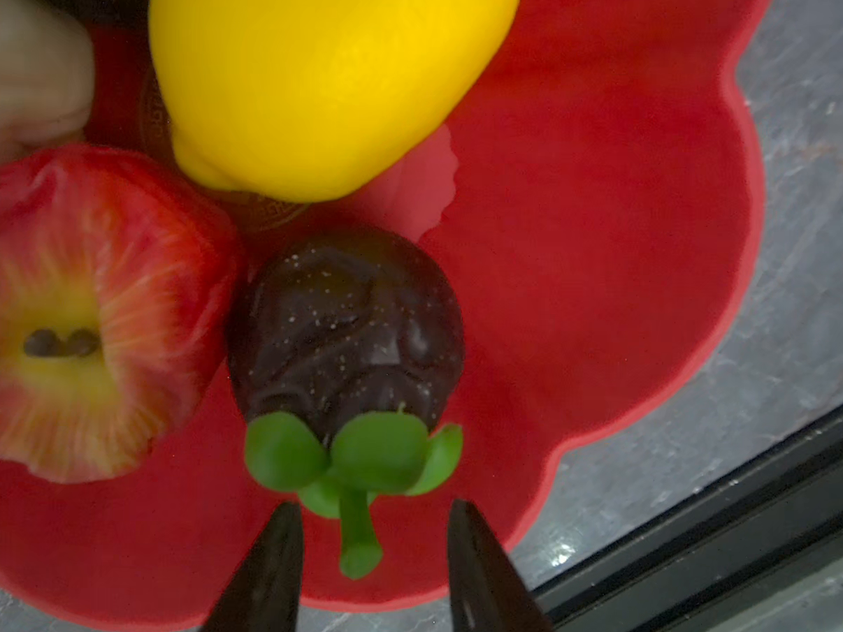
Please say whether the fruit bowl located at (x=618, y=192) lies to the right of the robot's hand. yes
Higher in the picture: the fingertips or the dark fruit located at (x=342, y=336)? The dark fruit located at (x=342, y=336) is higher in the picture.
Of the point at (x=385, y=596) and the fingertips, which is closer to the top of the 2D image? The fingertips are nearer the top of the 2D image than the point at (x=385, y=596).
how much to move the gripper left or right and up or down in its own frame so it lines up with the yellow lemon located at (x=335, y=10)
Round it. Shift 1 centimeter left and 9 centimeters up.
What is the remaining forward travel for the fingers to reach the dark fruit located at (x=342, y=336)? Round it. 2 centimeters.
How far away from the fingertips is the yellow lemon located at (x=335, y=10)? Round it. I estimate 9 centimeters.
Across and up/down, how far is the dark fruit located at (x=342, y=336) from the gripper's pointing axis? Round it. It's 1 centimeter left and 3 centimeters up.
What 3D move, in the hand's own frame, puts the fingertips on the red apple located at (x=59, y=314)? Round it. Shift 6 centimeters left, 4 centimeters up and 1 centimeter forward.
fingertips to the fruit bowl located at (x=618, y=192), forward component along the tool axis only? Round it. The fruit bowl located at (x=618, y=192): 5 centimeters.
